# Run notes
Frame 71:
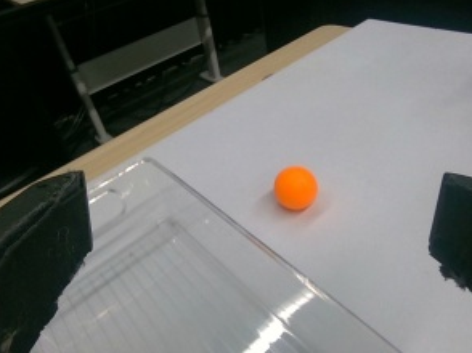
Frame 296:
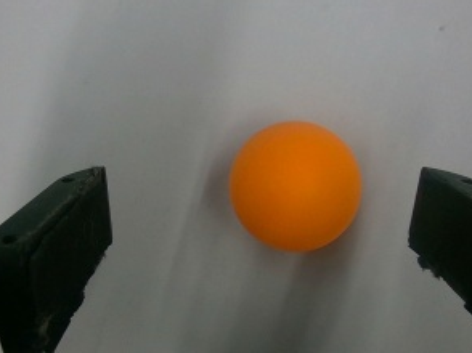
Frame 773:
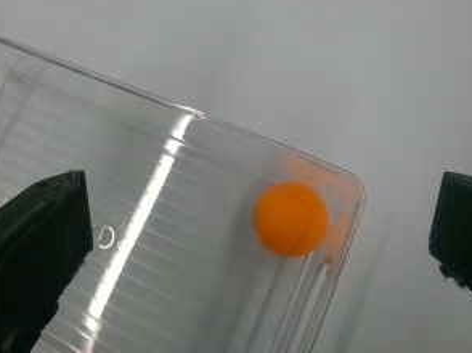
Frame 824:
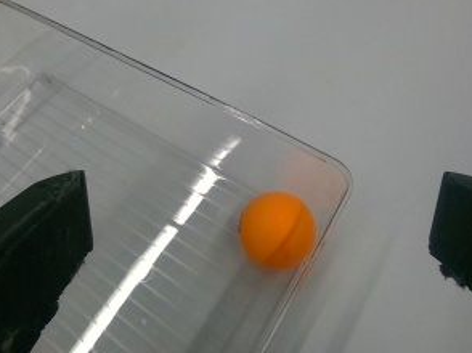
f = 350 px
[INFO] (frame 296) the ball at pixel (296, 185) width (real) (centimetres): 3.9
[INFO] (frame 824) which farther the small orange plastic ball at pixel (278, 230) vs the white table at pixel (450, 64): white table
